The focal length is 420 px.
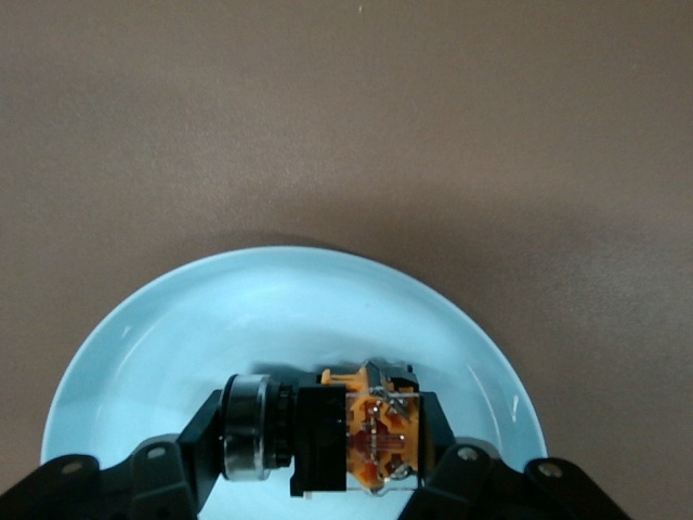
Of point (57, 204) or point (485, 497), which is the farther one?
point (57, 204)

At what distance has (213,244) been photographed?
158 millimetres

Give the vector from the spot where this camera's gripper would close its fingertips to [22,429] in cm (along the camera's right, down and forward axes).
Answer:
(-12.4, 0.5, 0.7)

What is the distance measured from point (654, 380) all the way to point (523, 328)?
0.054 metres

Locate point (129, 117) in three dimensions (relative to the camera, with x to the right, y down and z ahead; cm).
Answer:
(-8.2, -5.4, 15.4)

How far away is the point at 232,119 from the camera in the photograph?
0.152 metres

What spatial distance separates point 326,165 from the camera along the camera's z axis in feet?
0.502

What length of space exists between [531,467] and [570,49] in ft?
0.446

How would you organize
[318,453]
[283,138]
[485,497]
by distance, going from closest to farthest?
[485,497]
[318,453]
[283,138]

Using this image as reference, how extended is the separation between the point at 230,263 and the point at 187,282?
0.056 ft

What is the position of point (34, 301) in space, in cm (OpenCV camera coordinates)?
(-12.5, 1.5, 16.4)

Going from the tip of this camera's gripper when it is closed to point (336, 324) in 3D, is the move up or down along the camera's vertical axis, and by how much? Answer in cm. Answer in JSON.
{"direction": "up", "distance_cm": 4.0}

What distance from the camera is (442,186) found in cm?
15.2

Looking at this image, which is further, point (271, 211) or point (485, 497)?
point (271, 211)

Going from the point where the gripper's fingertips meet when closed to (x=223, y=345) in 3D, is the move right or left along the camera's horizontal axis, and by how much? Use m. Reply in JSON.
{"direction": "left", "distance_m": 0.037}

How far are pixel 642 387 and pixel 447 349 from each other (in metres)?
0.078

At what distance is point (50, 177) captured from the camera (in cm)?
15.8

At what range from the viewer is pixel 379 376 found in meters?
0.142

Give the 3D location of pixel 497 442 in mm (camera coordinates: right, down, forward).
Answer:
(55, 66, 156)

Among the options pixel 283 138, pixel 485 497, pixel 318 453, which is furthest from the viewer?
pixel 283 138

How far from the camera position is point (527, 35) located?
0.145 m

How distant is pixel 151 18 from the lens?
149mm

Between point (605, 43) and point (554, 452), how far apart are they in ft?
0.496

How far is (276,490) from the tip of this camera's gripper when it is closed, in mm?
33

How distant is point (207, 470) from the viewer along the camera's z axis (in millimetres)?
128

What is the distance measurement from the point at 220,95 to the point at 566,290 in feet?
0.479

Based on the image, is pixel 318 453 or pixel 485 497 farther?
pixel 318 453
